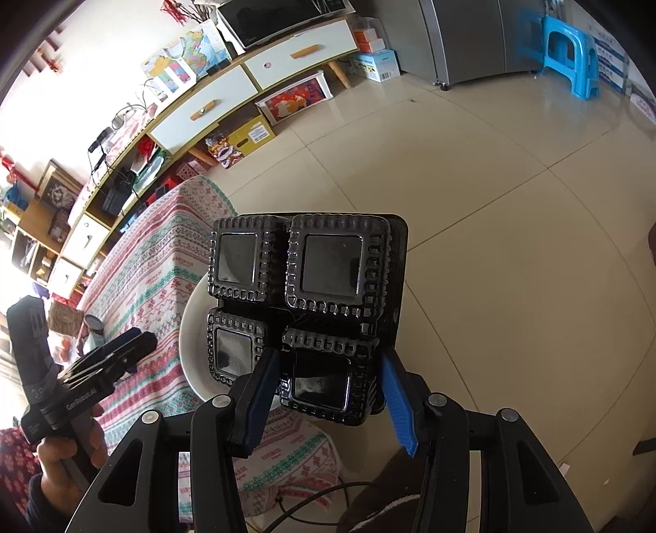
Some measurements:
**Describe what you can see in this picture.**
A gripper holds a black tray with four square sections above a tiled floor, beside a table with a patterned cloth and a cabinet with white drawers, while another gripper is held by a person at the left.

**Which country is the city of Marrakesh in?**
Morocco

**Please tell me the depth of the surface at (289, 428) as seen from the camera. In millimetres, please. Digits only.**
350

**what's the real distance the black four-cell tray located at (308, 303) to the surface at (413, 340)
In millimetres, please. Digits only.**
423

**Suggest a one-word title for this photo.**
Gripping

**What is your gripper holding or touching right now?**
It is holding a black tray with four square sections.

**how far away is the surface at (294, 335) from the camera in this shot
In millimetres, please. Digits only.**
107

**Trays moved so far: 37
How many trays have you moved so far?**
I have moved 37 trays so far.

